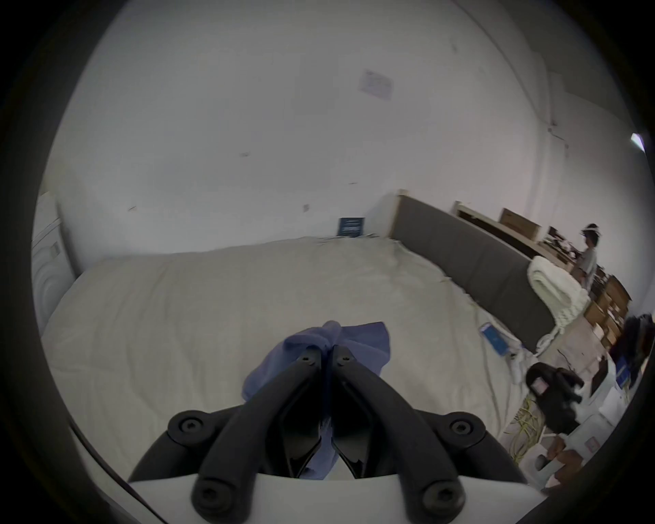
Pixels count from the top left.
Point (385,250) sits 103.3 centimeters from the camera.
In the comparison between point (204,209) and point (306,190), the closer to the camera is point (204,209).
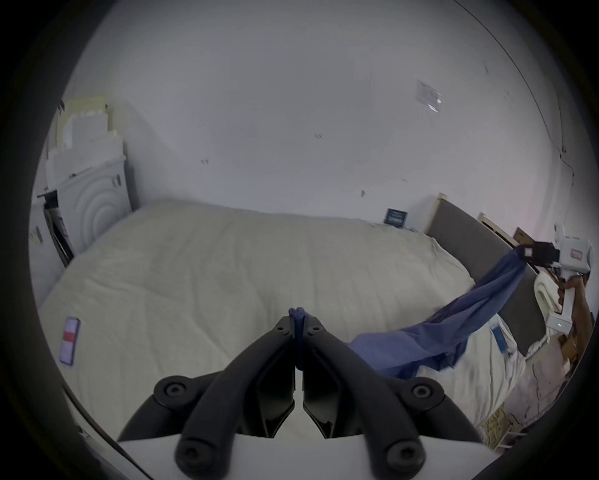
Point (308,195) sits 103.9 centimeters from the camera.
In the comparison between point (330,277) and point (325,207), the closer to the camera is point (330,277).
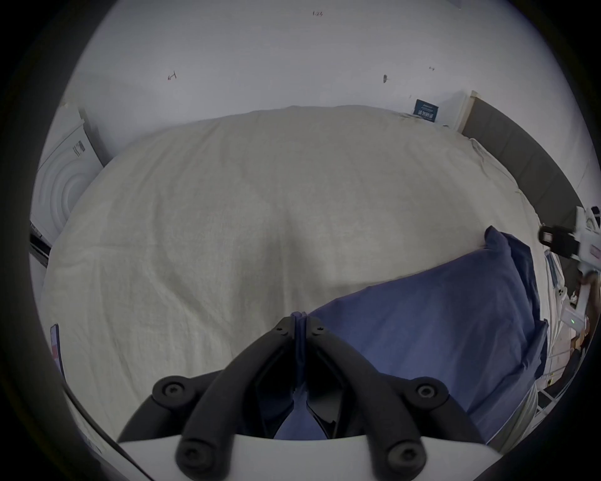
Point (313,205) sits 26.5 centimeters from the camera.
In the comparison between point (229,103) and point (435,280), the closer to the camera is point (435,280).
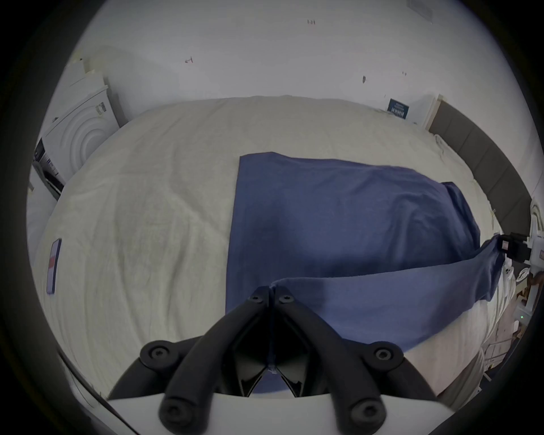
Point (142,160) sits 31.5 centimeters from the camera.
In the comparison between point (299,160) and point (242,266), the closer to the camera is point (242,266).
